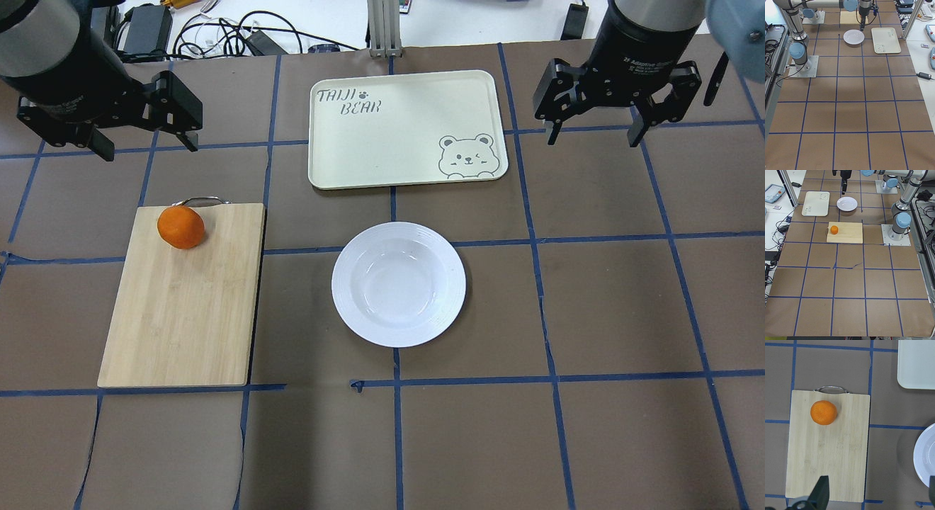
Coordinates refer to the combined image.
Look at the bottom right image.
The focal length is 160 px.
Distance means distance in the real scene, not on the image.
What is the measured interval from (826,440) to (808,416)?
0.313 ft

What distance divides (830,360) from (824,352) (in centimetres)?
3.3

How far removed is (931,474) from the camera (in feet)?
1.607

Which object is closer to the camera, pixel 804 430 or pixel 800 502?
pixel 800 502

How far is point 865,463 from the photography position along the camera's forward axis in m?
0.511

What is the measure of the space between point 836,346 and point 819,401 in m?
0.201

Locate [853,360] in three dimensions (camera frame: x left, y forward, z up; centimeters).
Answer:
(-1.1, 52.2, 20.4)

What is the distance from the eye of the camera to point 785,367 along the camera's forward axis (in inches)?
21.09

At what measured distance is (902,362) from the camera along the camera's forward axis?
0.509 meters

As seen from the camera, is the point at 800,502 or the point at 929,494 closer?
the point at 800,502

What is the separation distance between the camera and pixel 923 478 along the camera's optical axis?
479mm

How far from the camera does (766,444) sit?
542 millimetres

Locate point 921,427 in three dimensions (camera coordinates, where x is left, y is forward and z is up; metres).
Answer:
(-0.228, 0.510, -0.006)

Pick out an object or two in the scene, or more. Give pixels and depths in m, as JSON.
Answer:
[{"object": "orange", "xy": [824, 412], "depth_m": 0.448}]

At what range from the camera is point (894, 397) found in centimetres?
51.4

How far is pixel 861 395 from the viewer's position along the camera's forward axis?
510 mm

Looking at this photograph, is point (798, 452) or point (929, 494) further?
point (798, 452)

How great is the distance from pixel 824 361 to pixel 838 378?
0.069 metres
